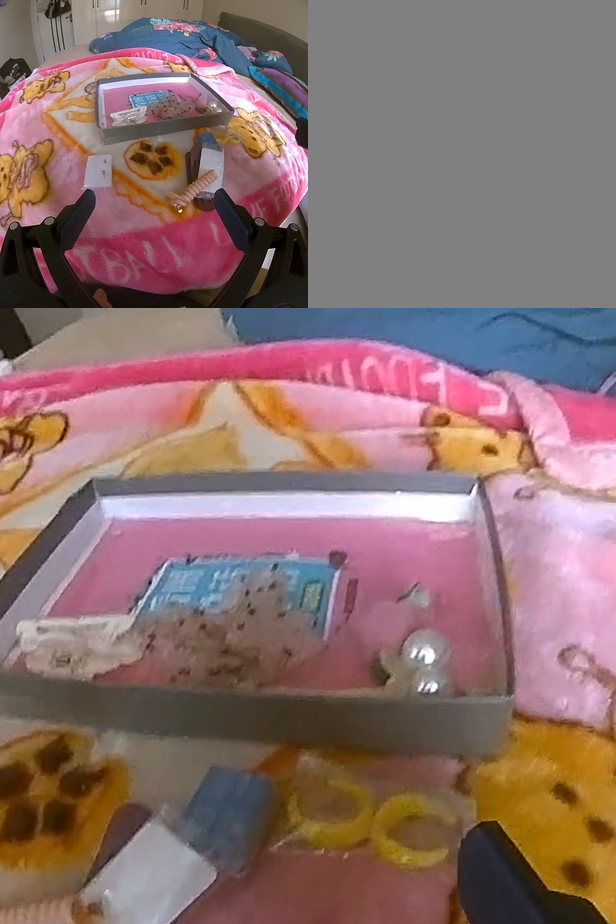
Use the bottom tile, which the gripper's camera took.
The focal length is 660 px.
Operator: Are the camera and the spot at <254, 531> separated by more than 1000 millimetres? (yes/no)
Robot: No.
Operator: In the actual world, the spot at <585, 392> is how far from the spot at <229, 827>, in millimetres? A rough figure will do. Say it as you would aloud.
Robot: Five hundred thirty-one millimetres.
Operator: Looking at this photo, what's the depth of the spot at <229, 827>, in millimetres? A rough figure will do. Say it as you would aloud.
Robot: Two hundred fifty-one millimetres.
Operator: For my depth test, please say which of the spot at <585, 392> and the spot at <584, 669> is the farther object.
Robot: The spot at <585, 392>.
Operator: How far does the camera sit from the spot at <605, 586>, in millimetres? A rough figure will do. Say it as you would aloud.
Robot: Three hundred eighty-nine millimetres.
